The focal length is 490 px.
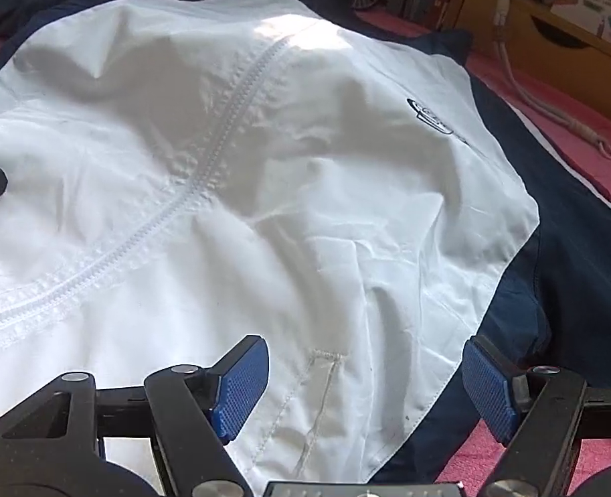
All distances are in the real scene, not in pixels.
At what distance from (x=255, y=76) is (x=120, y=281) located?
14.3 centimetres

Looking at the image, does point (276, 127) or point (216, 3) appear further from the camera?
point (216, 3)

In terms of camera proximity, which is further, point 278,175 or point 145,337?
point 278,175

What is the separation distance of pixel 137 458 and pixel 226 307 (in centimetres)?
8.8

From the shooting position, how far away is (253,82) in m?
0.289

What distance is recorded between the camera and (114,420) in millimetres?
87

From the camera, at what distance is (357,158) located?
0.275 metres

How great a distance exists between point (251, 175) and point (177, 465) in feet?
0.747

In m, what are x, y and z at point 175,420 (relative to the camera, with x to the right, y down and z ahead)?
(-0.022, 0.028, 0.079)

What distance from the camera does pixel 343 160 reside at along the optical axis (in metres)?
0.276

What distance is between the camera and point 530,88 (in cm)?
48.6

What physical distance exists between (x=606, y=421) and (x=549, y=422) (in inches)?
0.69

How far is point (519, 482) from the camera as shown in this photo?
0.058 metres

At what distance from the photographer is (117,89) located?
311 millimetres

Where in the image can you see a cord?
[551,108]

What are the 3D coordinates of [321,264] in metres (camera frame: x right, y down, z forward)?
(0.007, 0.007, 0.222)

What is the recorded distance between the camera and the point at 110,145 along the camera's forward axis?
30.3 centimetres

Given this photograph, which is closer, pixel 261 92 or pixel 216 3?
pixel 261 92
